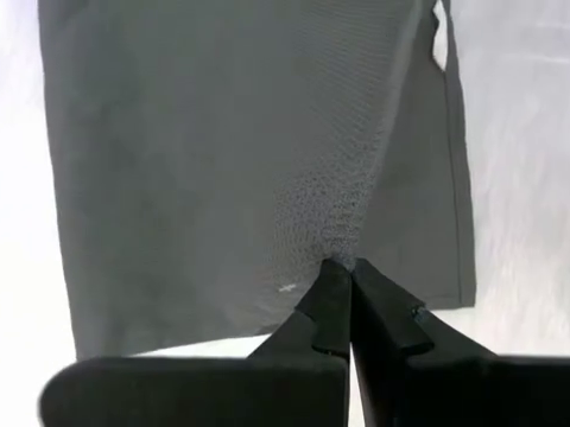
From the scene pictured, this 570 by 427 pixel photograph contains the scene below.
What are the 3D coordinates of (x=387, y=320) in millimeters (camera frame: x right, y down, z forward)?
(19, 20, 69)

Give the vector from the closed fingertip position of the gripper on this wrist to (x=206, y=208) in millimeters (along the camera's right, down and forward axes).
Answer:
(-82, -25, 213)

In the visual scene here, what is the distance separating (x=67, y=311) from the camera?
0.321 meters

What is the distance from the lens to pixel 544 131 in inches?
13.13

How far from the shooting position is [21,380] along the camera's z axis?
318 millimetres

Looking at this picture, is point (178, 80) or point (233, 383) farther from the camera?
point (178, 80)

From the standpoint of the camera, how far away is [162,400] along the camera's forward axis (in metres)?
0.036

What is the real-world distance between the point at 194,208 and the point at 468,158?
24.2 cm

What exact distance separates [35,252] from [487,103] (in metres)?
0.404

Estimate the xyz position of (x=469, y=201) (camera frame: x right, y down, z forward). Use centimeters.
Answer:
(16.4, -1.1, 33.0)

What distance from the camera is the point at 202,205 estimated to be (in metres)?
0.321

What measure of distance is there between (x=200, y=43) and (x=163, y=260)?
0.182m

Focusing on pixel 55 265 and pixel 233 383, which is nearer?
pixel 233 383

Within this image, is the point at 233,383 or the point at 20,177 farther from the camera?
the point at 20,177

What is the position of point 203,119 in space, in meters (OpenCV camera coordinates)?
(-0.066, -0.078, 0.323)

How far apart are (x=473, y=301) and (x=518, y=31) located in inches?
9.85

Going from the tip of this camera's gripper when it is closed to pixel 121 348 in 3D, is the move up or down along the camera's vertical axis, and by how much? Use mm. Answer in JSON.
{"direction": "down", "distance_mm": 91}

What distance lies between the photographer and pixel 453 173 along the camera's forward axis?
1.085 feet

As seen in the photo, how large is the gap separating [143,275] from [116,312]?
36 mm

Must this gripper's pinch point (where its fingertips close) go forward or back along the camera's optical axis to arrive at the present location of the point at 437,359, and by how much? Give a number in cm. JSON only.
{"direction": "back", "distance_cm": 5.4}

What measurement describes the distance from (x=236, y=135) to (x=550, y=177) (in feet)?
0.928

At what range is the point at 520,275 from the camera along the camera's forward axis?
33.0 centimetres

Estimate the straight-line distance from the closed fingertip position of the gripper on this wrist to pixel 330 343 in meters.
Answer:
0.047

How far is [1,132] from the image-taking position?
325 mm

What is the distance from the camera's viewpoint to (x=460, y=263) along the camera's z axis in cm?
32.8
